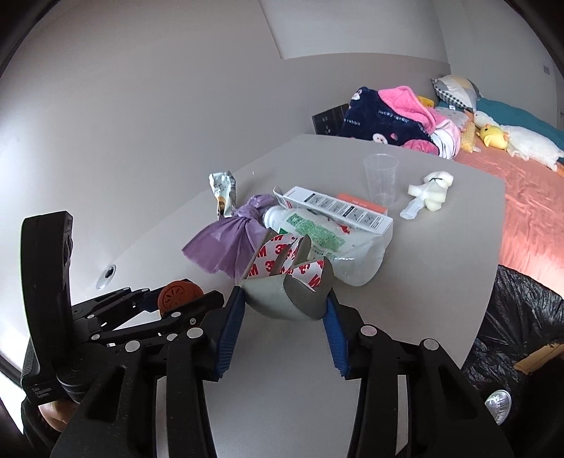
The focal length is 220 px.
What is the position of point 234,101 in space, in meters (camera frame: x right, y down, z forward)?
(-0.102, -0.293, 0.395)

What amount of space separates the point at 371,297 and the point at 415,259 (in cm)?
6.1

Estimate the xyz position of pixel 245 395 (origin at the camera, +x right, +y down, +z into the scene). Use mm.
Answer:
(-29, 126, 137)

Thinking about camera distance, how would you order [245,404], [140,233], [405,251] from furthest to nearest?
[140,233] → [405,251] → [245,404]

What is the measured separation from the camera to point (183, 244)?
31.6cm

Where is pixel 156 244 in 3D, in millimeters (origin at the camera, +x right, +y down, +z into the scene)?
(-227, 13, 344)

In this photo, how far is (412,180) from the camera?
0.878 feet

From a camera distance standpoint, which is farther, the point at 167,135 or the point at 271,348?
the point at 167,135

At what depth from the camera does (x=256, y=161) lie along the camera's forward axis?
1.573 feet

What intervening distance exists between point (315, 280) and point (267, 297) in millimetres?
26

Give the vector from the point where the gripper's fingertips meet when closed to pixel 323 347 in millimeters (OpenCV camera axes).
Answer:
(31, 51, 24)

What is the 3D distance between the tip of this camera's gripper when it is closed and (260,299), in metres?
0.028

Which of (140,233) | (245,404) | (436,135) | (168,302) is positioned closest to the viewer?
(245,404)

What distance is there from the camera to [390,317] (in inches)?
6.01

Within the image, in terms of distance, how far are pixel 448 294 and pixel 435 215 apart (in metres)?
0.108

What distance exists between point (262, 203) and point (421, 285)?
0.218 meters

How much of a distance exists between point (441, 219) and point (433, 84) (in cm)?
168.5

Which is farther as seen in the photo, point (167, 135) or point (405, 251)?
point (167, 135)

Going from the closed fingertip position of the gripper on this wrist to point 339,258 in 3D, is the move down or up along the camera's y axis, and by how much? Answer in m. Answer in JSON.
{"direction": "up", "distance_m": 0.021}

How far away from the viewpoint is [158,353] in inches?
2.71

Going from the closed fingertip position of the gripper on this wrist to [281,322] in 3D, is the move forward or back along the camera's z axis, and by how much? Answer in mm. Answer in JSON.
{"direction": "forward", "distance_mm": 51}

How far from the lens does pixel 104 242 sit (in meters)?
0.332

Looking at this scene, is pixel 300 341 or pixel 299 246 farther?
pixel 300 341

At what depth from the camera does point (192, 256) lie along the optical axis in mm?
232

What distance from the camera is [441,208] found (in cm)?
21.4

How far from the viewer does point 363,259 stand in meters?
0.155

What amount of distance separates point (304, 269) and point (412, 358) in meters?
0.070
